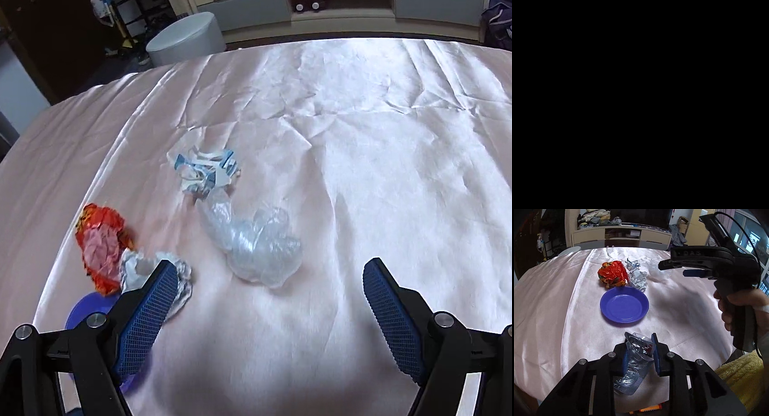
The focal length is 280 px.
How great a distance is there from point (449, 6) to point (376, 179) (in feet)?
4.335

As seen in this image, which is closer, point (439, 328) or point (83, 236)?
point (439, 328)

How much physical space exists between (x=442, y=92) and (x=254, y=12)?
4.145 ft

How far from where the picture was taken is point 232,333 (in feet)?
0.485

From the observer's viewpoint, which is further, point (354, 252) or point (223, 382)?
point (354, 252)

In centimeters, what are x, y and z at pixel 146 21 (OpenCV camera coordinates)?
(-80.9, -132.4, 159.0)

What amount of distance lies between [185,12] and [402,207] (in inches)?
58.27

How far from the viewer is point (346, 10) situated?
105.5cm

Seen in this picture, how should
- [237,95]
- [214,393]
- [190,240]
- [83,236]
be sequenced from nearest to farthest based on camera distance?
[214,393]
[83,236]
[190,240]
[237,95]

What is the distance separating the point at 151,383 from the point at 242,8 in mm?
1448

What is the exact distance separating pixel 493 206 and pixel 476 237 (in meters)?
0.030

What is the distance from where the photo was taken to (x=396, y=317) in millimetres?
82

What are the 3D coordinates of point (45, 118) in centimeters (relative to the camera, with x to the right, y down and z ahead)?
(-47.3, -19.0, 47.2)

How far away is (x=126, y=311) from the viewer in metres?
0.082

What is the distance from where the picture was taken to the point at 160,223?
207 millimetres

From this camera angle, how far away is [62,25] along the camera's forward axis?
4.451 ft

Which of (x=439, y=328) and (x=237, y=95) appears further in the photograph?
(x=237, y=95)

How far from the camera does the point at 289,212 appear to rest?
0.182m

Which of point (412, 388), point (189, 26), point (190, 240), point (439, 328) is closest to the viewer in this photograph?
point (439, 328)

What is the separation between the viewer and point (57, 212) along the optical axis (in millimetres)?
255

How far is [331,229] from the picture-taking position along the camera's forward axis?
0.549 ft

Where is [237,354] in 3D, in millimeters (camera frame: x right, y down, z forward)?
(-10, 81, 140)

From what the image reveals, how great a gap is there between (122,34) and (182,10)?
830mm
